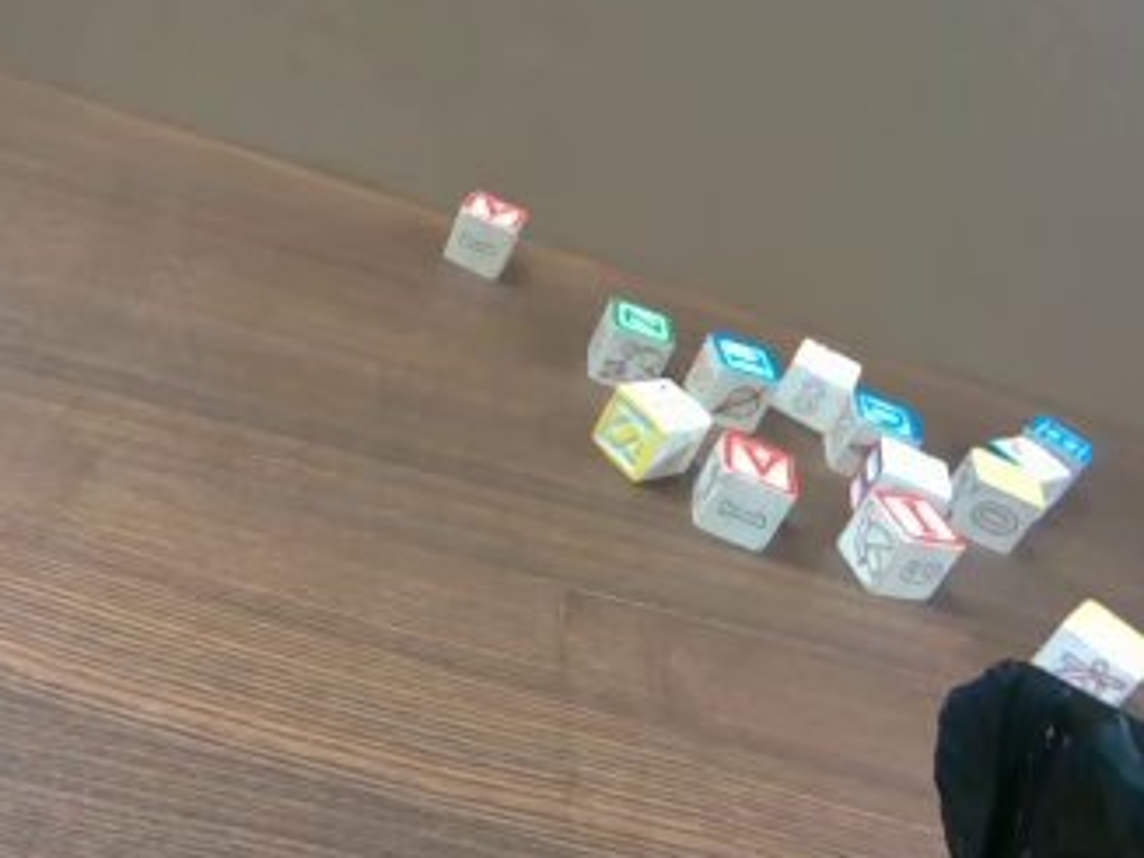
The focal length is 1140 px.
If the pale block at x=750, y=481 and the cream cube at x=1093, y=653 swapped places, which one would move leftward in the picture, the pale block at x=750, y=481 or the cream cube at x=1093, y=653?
The cream cube

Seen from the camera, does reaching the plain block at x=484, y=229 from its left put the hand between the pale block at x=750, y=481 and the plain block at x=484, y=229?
No

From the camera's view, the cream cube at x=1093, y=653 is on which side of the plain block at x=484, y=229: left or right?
Right

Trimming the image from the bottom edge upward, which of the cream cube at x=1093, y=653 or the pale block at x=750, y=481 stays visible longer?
The pale block

